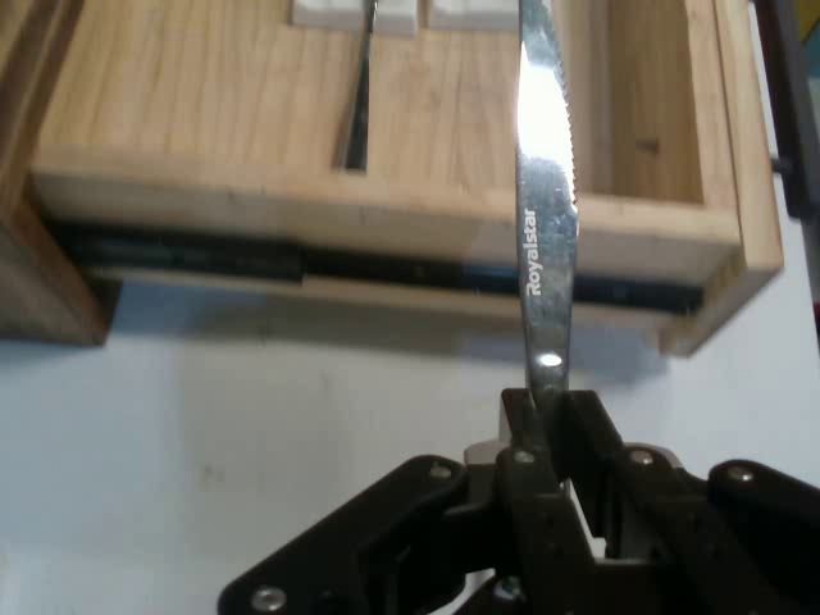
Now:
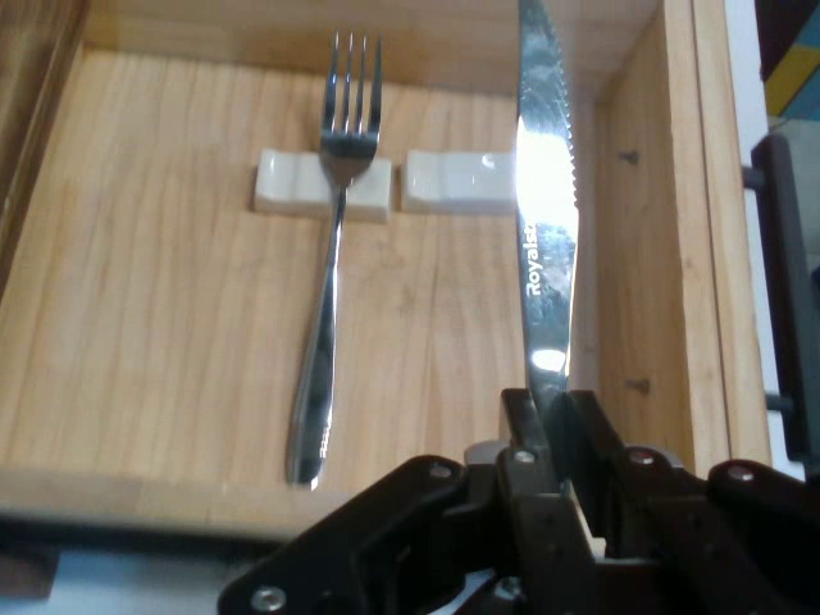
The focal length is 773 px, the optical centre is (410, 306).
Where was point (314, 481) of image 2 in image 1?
hidden
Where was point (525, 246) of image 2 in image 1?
moved
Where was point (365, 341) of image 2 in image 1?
[395, 133]
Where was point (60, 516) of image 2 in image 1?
[132, 191]
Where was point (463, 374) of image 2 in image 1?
[485, 161]
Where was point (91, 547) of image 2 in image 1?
[153, 255]
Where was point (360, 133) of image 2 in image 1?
out of view
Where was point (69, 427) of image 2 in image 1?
hidden
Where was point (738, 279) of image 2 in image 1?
[738, 29]
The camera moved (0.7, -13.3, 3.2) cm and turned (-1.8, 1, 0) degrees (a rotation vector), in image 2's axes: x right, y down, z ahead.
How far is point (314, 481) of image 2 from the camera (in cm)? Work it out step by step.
In image 1: hidden, so can't triangulate
Depth ≈ 37.8 cm
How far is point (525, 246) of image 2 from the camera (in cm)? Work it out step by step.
In image 1: it moved, so can't triangulate
Depth ≈ 19.0 cm
